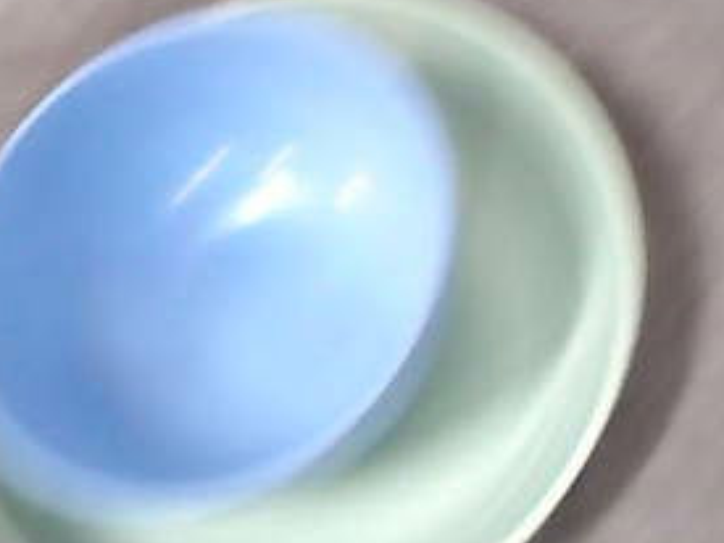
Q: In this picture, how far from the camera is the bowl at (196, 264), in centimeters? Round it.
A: Approx. 34 cm.
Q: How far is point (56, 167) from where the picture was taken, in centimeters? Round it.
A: Approx. 33 cm.
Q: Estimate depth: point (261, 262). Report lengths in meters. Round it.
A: Approx. 0.34 m.
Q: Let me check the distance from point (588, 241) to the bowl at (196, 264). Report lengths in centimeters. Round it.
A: Approx. 11 cm.
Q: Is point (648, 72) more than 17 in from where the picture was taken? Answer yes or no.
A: No.
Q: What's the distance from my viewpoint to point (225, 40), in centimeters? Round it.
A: Approx. 32 cm.
